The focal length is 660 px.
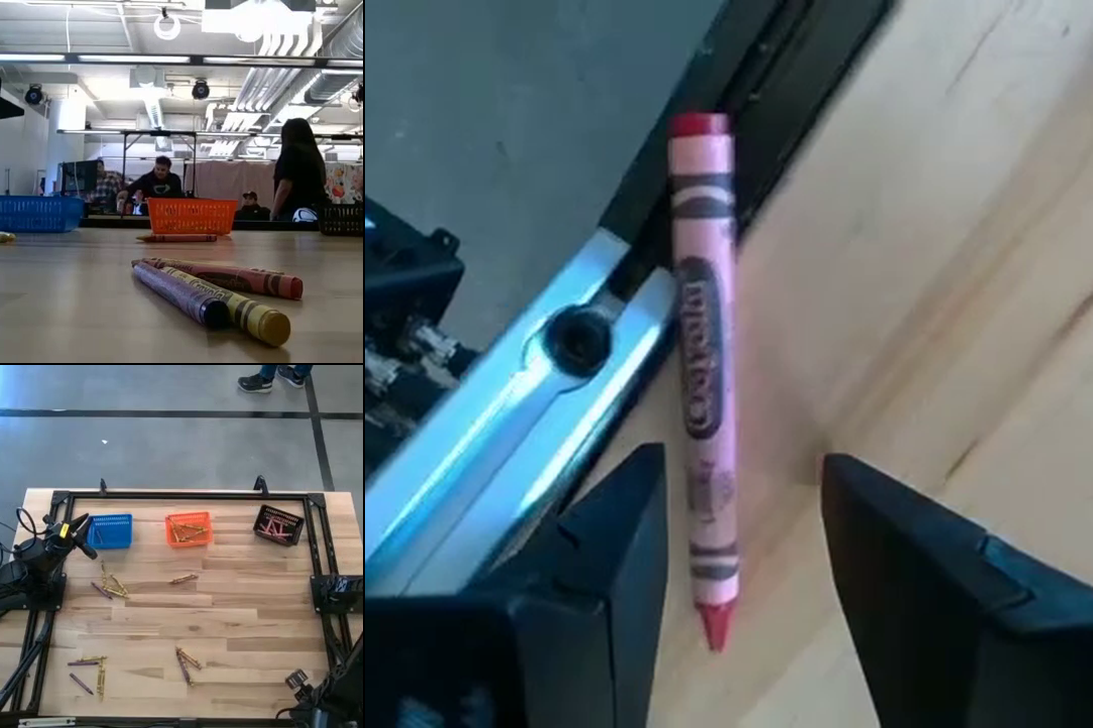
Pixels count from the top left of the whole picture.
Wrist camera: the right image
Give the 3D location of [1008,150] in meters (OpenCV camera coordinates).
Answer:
(0.039, -0.030, 0.094)

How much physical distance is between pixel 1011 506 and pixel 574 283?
77mm

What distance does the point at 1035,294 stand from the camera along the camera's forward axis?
0.323 feet

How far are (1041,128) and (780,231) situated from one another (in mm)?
38

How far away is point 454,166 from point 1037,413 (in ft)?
1.933

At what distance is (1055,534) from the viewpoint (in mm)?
107

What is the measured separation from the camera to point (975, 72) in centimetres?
9.2

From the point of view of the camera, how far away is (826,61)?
93 millimetres

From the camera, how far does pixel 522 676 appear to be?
1.47 inches

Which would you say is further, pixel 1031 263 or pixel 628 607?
pixel 1031 263

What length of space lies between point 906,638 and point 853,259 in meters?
0.053

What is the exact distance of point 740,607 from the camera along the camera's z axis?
0.118 m

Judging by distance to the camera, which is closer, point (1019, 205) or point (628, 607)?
point (628, 607)

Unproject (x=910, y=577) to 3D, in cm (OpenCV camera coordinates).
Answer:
(2.0, 2.4, 7.5)

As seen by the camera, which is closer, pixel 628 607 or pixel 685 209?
pixel 628 607

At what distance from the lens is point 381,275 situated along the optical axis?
12.2 cm

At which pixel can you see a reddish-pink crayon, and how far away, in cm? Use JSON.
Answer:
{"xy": [705, 407], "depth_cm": 9.9}

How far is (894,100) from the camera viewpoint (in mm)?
94
